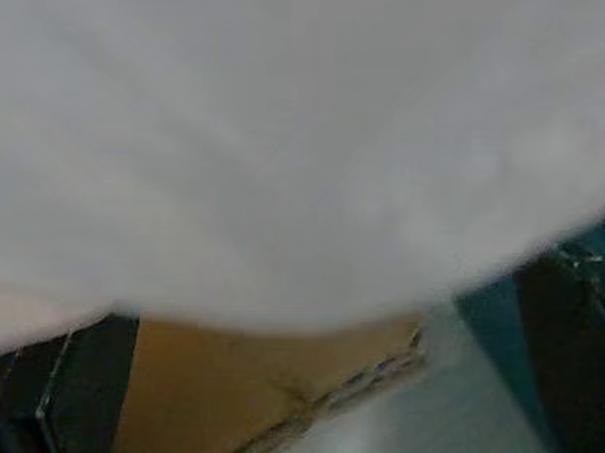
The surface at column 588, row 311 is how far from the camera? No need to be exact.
0.08 metres from the camera.

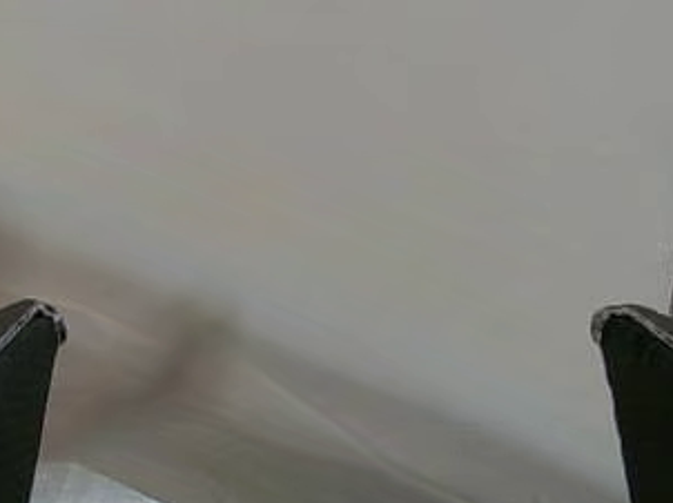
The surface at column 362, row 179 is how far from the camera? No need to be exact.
0.28 metres from the camera.

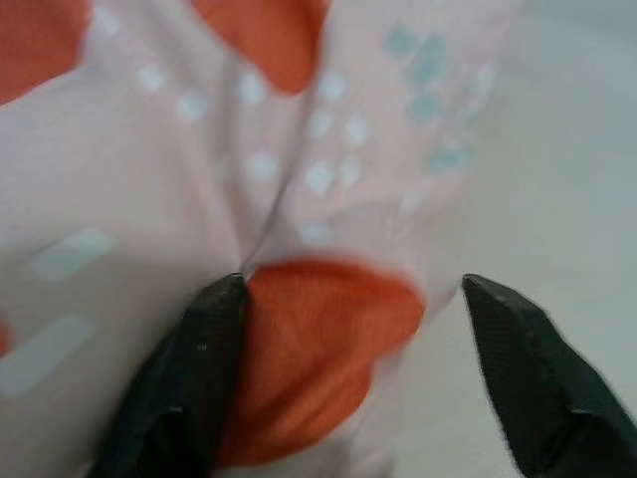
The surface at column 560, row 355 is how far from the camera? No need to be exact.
0.07 metres from the camera.

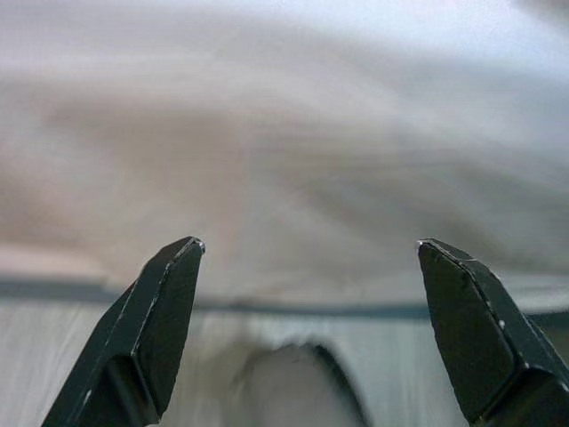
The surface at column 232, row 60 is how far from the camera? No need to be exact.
0.15 metres from the camera.

